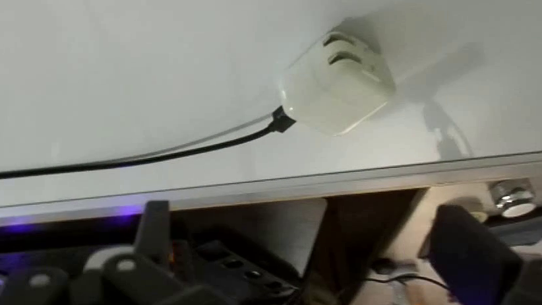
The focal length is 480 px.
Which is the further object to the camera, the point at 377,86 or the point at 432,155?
the point at 432,155

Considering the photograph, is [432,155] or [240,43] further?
[432,155]

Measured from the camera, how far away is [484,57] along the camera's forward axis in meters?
0.290

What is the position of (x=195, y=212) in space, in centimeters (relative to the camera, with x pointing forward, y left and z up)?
(45.8, 7.3, -5.8)

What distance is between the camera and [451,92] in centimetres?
31.1

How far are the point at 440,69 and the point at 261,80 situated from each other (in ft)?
0.340

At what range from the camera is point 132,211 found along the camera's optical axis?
36.4 cm

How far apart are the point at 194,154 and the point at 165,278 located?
215 millimetres

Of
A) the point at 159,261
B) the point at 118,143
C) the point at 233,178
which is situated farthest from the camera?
the point at 233,178

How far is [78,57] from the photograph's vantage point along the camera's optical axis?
234 millimetres

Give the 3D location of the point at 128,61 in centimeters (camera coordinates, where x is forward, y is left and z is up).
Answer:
(24.3, 7.3, 4.7)

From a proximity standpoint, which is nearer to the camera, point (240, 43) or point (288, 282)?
point (240, 43)

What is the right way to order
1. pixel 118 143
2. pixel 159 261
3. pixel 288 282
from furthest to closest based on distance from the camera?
pixel 288 282
pixel 118 143
pixel 159 261

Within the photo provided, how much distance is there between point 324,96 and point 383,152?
0.388 ft

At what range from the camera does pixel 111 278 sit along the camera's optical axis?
0.106 meters

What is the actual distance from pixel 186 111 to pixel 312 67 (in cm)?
7.8

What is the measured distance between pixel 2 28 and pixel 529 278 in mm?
223

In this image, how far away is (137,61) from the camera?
0.800ft

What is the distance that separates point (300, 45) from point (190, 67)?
0.058 metres

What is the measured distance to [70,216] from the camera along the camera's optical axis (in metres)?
0.357

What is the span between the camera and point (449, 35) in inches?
10.67

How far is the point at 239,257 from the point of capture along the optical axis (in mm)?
531

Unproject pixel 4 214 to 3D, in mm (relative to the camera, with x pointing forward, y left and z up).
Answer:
(336, 196, -46)
